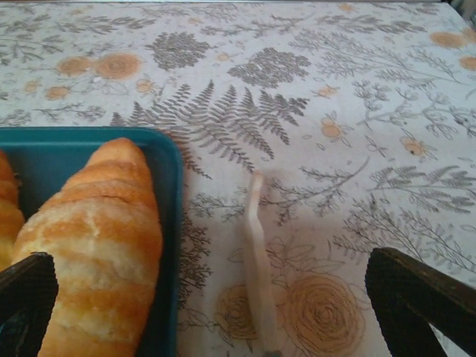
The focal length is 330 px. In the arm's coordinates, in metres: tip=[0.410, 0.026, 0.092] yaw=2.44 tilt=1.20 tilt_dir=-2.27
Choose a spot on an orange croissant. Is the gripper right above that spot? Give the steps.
Orange croissant: pixel (98, 227)
Going straight down, the gripper lands at: (214, 338)
Error right in the image ≈ -0.047 m
Error up in the image ≈ 0.031 m
Image right, in the arm's axes = (cos(yaw), sin(yaw)) = (cos(2.44), sin(2.44)) = (-0.764, 0.645)
Image up, in the arm's axes = (-sin(yaw), cos(yaw)) = (-0.645, -0.764)
Move = error right * image right + error up * image up = -0.047 * (-0.764, 0.645) + 0.031 * (-0.645, -0.764) = (0.016, -0.054) m
Target = tip + move = (0.410, 0.026) + (0.016, -0.054) = (0.426, -0.028) m
Distance to move = sqrt(0.016^2 + (-0.054)^2) = 0.056 m
Lined up (within 0.02 m)? 0.056 >= 0.02, so no
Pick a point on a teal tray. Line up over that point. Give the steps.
Teal tray: pixel (45, 155)
Going straight down, the gripper lands at: (214, 338)
Error right in the image ≈ -0.113 m
Error up in the image ≈ 0.112 m
Image right, in the arm's axes = (cos(yaw), sin(yaw)) = (cos(2.44), sin(2.44)) = (-0.764, 0.645)
Image up, in the arm's axes = (-sin(yaw), cos(yaw)) = (-0.645, -0.764)
Move = error right * image right + error up * image up = -0.113 * (-0.764, 0.645) + 0.112 * (-0.645, -0.764) = (0.014, -0.158) m
Target = tip + move = (0.410, 0.026) + (0.014, -0.158) = (0.424, -0.132) m
Distance to move = sqrt(0.014^2 + (-0.158)^2) = 0.159 m
Lined up already (within 0.02 m)? 0.159 >= 0.02, so no
